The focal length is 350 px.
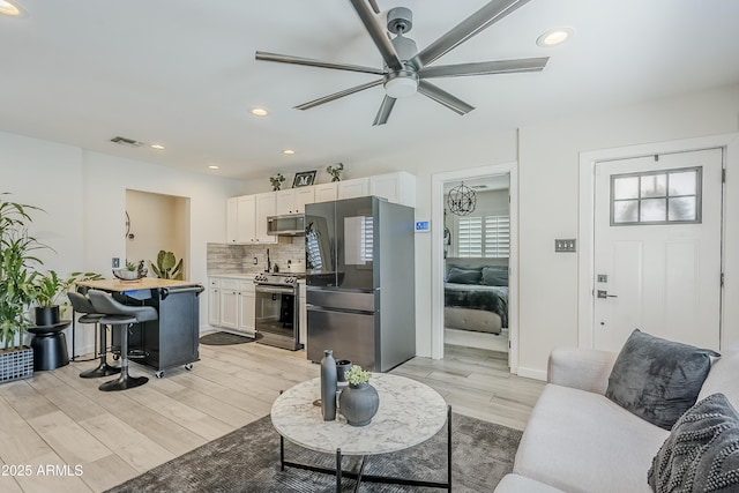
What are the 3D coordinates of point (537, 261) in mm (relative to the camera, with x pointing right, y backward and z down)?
(1678, -3494, 150)

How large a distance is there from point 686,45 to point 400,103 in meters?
1.89

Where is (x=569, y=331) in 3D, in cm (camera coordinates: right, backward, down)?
(191, -333, 81)

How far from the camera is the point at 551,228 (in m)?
3.42

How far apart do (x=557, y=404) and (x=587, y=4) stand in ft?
6.86

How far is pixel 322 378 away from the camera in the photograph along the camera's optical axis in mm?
1751

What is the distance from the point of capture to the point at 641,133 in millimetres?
3002

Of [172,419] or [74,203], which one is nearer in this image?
[172,419]

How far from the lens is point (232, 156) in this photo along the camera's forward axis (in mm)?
4660

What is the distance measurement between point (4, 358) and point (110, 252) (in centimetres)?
161

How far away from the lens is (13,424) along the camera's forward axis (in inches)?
99.4

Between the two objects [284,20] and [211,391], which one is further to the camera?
[211,391]

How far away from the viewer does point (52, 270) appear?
3.97 meters

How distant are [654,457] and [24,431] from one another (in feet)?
12.1

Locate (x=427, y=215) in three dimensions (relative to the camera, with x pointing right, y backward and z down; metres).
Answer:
(0.70, -4.20, -0.37)

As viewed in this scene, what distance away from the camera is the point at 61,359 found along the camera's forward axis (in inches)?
149

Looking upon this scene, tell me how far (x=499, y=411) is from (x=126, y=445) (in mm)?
2665

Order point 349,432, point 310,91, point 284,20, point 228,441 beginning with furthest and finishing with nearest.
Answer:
1. point 310,91
2. point 228,441
3. point 284,20
4. point 349,432

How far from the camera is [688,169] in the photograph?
112 inches

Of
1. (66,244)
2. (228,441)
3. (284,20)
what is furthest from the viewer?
(66,244)

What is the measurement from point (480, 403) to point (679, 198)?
2.36 meters

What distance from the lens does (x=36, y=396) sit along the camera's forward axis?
3.02 meters

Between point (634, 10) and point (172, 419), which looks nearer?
point (634, 10)
